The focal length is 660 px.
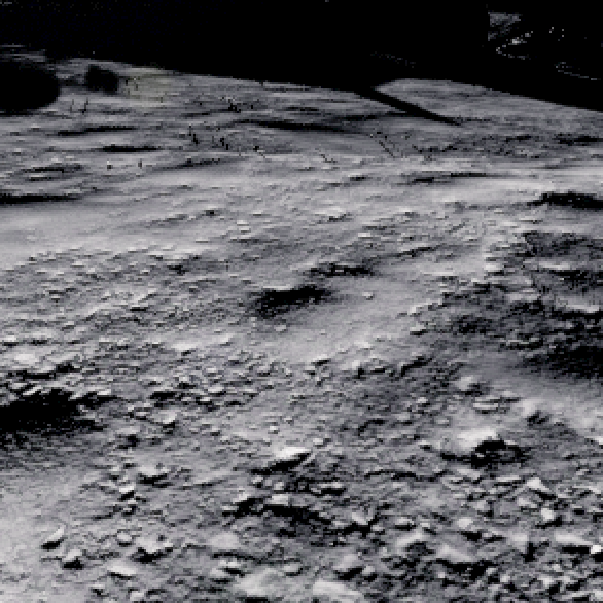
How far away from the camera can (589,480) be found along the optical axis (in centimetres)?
206

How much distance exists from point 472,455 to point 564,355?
77 cm

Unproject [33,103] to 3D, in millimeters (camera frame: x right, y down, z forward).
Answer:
(-3692, -2732, 8356)

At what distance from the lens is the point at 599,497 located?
2.01m

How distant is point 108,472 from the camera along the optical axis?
1878 mm

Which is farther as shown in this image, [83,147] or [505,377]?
[83,147]

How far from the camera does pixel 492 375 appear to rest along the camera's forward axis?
2486 mm

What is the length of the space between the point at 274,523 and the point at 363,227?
238 cm

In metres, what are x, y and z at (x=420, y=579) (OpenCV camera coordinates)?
(0.25, 0.61, 1.68)

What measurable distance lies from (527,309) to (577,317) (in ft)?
0.58

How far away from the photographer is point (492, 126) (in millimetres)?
8758

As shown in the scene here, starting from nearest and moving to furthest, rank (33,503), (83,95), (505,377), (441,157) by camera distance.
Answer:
(33,503)
(505,377)
(441,157)
(83,95)

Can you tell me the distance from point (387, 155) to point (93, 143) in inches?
122

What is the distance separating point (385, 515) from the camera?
1.84m

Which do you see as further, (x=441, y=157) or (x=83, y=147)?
(x=441, y=157)

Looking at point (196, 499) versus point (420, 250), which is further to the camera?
point (420, 250)

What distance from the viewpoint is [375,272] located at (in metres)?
3.26

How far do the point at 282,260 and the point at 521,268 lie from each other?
1.09 metres

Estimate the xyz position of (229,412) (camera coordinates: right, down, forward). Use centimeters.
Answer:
(-24, 34, 217)

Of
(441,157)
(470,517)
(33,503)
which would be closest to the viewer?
(33,503)

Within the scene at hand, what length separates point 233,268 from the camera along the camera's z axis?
330 cm

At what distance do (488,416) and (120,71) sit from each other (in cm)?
1030

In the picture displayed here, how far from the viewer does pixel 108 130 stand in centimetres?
709
